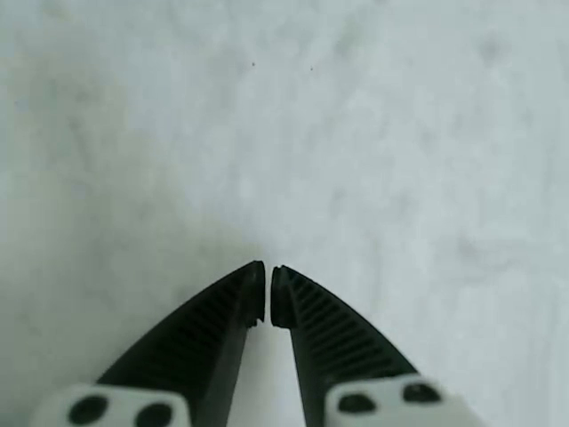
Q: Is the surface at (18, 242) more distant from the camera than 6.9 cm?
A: yep
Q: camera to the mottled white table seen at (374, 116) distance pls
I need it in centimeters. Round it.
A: 15
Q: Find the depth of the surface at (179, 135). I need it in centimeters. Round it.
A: 14
